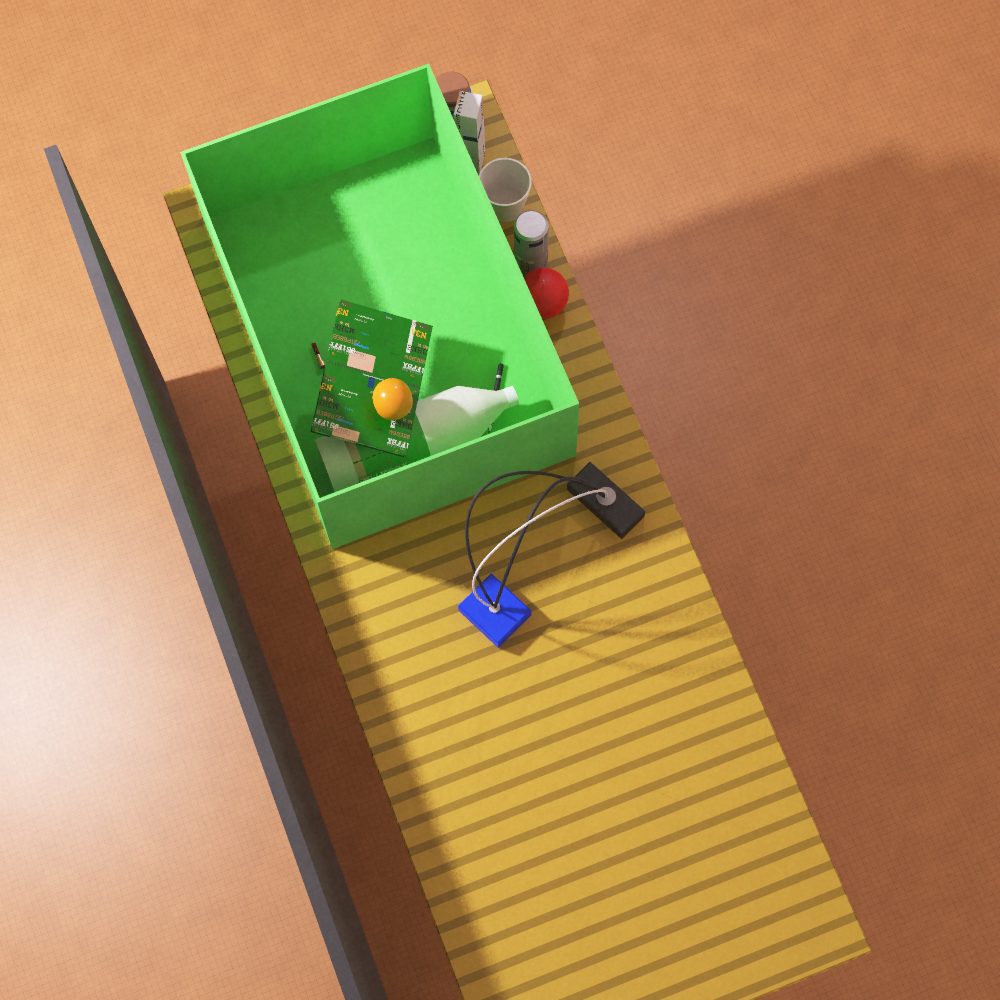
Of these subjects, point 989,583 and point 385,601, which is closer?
point 385,601

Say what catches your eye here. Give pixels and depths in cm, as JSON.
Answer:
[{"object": "book", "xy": [361, 368], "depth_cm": 302.6}, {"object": "cup", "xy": [506, 187], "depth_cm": 324.9}]

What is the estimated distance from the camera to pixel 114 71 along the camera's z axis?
416.1 centimetres

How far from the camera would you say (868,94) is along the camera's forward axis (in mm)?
4115

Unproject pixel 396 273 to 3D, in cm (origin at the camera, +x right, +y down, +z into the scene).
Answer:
(-16.4, -35.9, 321.1)

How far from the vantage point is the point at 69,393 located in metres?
3.933

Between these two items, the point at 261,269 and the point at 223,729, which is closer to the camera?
the point at 261,269

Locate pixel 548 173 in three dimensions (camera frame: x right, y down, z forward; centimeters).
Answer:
(9.7, -65.6, 406.9)

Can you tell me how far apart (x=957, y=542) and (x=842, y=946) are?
1153mm

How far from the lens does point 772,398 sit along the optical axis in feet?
12.813

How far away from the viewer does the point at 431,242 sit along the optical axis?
322.7cm

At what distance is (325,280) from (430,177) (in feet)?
0.802

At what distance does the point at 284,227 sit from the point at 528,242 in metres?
0.419

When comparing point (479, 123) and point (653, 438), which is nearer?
point (479, 123)

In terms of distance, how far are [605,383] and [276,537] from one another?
935 millimetres

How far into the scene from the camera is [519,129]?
4102mm

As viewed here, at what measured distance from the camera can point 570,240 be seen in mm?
4021

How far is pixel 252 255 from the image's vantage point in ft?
10.581
